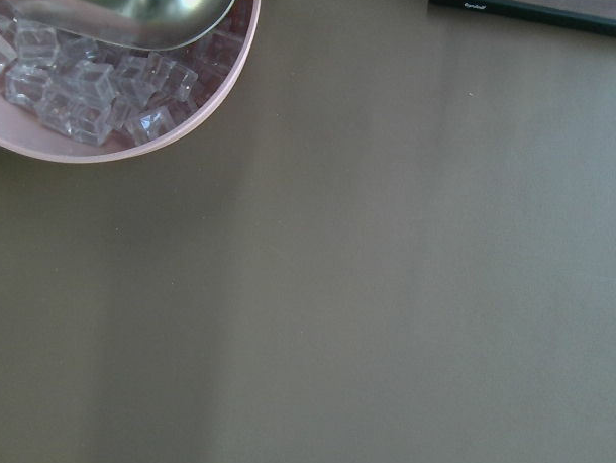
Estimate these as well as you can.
In the real scene, the point at (x=199, y=282) and the point at (x=217, y=286) are separated by 1.4 centimetres, point to point.
In the real scene, the point at (x=260, y=318) and the point at (x=242, y=350) are separated by 2.7 centimetres, point to point.
In the real scene, the point at (x=159, y=179) and the point at (x=396, y=110) are separated by 18.6 centimetres, point to point.
The range from the camera to the point at (x=199, y=282) is 35.2 centimetres.
The range from the camera to the point at (x=217, y=286) is 35.3 centimetres.
